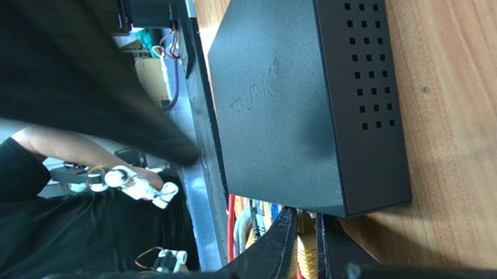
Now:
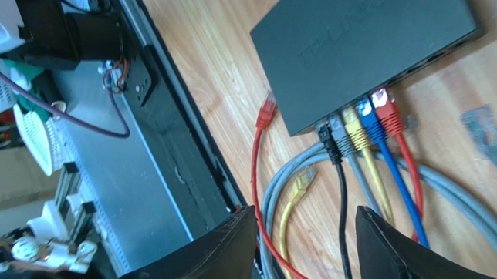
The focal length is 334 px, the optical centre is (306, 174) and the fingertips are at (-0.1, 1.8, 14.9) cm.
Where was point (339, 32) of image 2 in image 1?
[248, 104]
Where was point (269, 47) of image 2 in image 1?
[215, 83]
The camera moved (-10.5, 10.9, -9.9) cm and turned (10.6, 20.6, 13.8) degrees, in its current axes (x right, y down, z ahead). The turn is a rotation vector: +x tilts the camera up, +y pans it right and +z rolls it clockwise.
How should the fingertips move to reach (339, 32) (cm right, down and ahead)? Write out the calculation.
In image 1: (248, 104)
Lens distortion: small
With the camera's turn undone = (248, 104) rotated by (-10.6, -20.6, -13.8) degrees = (103, 195)
Disparity in x = 103 − 339 = -236 px
Pixels from centre = 103 − 306 = -203 px
Depth = (focal length × move right − pixels from centre × move ahead) ÷ disparity = (334 × (-10.5) − (-203) × (-9.9)) ÷ (-236) = (-3507 − 2009.7) ÷ (-236) = -5516.7 ÷ (-236) = 23.4 cm
Right of the camera = (x − centre x) × depth ÷ focal length = (339 − 306) × 23.4 ÷ 334 = 2.3 cm
Down from the camera = (y − centre y) × depth ÷ focal length = (32 − 174) × 23.4 ÷ 334 = -9.9 cm
From the fingertips = (right, down, depth) − fingertips = (2.3, -9.9, 23.4) − (-0.1, 1.8, 14.9) = (2.4, -11.7, 8.5) cm
Between the fingers? no
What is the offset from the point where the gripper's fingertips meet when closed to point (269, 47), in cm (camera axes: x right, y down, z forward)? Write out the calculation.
In image 1: (215, 83)
Lens distortion: small
With the camera's turn undone = (215, 83) rotated by (-10.6, -20.6, -13.8) degrees = (55, 180)
Disparity in x = 55 − 269 = -214 px
Pixels from centre = 55 − 306 = -251 px
Depth = (focal length × move right − pixels from centre × move ahead) ÷ disparity = (334 × (-10.5) − (-251) × (-9.9)) ÷ (-214) = (-3507 − 2484.9) ÷ (-214) = -5991.9 ÷ (-214) = 28.0 cm
Right of the camera = (x − centre x) × depth ÷ focal length = (269 − 306) × 28.0 ÷ 334 = -3.1 cm
Down from the camera = (y − centre y) × depth ÷ focal length = (47 − 174) × 28.0 ÷ 334 = -10.6 cm
From the fingertips = (right, down, depth) − fingertips = (-3.1, -10.6, 28.0) − (-0.1, 1.8, 14.9) = (-3.0, -12.4, 13.1) cm
Between the fingers? no
